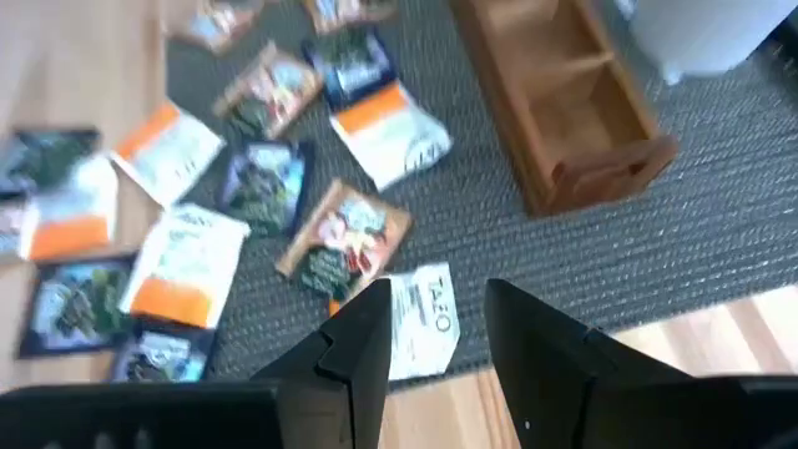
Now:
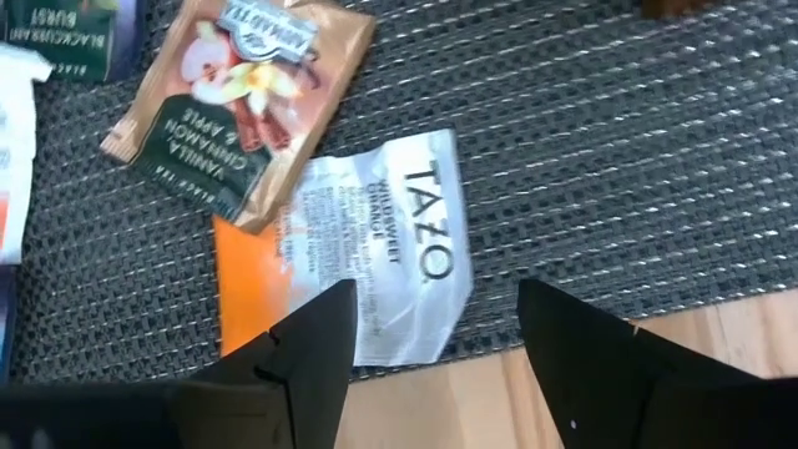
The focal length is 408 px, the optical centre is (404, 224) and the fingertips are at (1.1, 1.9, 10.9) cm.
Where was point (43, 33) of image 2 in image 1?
[248, 213]
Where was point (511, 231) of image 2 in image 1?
[477, 310]
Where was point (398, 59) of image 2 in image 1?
[422, 231]
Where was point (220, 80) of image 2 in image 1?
[338, 238]
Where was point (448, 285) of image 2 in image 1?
[448, 335]
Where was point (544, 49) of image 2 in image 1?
[488, 228]
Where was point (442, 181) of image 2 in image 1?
[444, 286]
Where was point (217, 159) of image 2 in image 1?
[335, 274]
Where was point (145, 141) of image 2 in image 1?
[297, 265]
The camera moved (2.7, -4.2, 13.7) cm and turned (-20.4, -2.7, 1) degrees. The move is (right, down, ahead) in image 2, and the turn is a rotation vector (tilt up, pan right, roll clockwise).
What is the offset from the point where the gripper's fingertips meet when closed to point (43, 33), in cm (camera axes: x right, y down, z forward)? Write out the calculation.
Same point in image 1: (248, 213)
Lens distortion: small
Corrected for the turn = (248, 213) rotated by (20.4, 2.7, -1) degrees = (258, 64)
Parallax in x = 258 − 43 = 215 px
Pixels from centre = 258 − 404 = -146 px
Depth = (focal length × move right − pixels from centre × move ahead) ÷ parallax = (408 × 2.7 − (-146) × 13.7) ÷ 215 = (1101.6 − (-2000.2)) ÷ 215 = 3101.8 ÷ 215 = 14.4 cm
Right of the camera ≈ -12.9 cm
Down from the camera ≈ -6.9 cm
Offset = (right, down, depth) − fingertips = (-12.9, -6.9, 14.4) − (1.1, 1.9, 10.9) = (-14.0, -8.8, 3.5) cm
Between the fingers? no
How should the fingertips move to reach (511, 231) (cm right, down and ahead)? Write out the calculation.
Same point in image 1: (477, 310)
Lens distortion: small
Corrected for the turn = (477, 310) rotated by (20.4, 2.7, -1) degrees = (497, 162)
Parallax in y = 162 − 231 = -69 px
Pixels from centre = 162 − 224 = -62 px
Depth = (focal length × move down − pixels from centre × move ahead) ÷ parallax = (408 × (-4.2) − (-62) × 13.7) ÷ (-69) = (-1713.6 − (-849.4)) ÷ (-69) = -864.2 ÷ (-69) = 12.5 cm
Right of the camera = (x − centre x) × depth ÷ focal length = (511 − 404) × 12.5 ÷ 408 = 3.3 cm
Down from the camera = (y − centre y) × depth ÷ focal length = (231 − 224) × 12.5 ÷ 408 = 0.2 cm
Offset = (right, down, depth) − fingertips = (3.3, 0.2, 12.5) − (1.1, 1.9, 10.9) = (2.2, -1.7, 1.6) cm
Between the fingers? no
